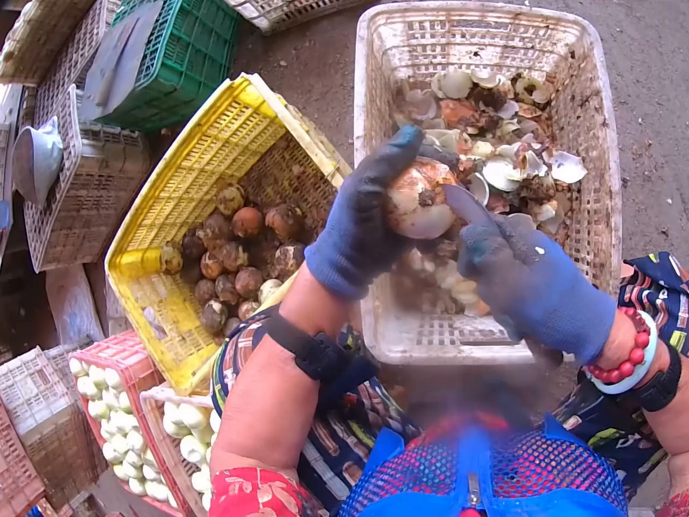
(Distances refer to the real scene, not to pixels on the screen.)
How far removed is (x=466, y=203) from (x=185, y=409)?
2.055ft

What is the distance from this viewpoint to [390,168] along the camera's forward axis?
23.0 cm

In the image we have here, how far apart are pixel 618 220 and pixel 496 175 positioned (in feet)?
0.63

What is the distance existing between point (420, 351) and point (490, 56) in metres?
0.53

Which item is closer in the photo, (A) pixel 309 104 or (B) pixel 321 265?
(B) pixel 321 265

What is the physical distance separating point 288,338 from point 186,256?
617mm

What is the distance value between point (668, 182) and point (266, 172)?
3.259ft

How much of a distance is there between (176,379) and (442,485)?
1.954 ft

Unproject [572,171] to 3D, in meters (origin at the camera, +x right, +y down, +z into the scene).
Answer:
(0.355, -0.153, 0.430)

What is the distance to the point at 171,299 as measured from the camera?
74.0 centimetres

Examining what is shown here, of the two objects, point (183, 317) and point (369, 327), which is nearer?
point (369, 327)

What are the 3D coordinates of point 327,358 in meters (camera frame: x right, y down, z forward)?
(-0.015, 0.081, 0.264)

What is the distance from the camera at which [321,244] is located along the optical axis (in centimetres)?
26.5

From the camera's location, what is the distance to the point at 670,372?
0.470 feet

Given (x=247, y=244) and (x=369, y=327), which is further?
(x=247, y=244)

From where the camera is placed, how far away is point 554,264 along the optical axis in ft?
0.61

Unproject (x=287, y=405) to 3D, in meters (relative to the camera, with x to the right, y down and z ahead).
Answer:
(-0.051, 0.117, 0.251)

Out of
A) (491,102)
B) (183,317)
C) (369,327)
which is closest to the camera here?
(369,327)

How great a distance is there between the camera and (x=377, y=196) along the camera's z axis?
0.24 metres

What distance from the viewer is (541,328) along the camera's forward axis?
183 mm

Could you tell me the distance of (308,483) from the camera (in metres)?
0.31

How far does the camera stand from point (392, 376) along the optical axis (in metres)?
0.73

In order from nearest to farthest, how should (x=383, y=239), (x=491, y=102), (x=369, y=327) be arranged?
(x=383, y=239)
(x=369, y=327)
(x=491, y=102)
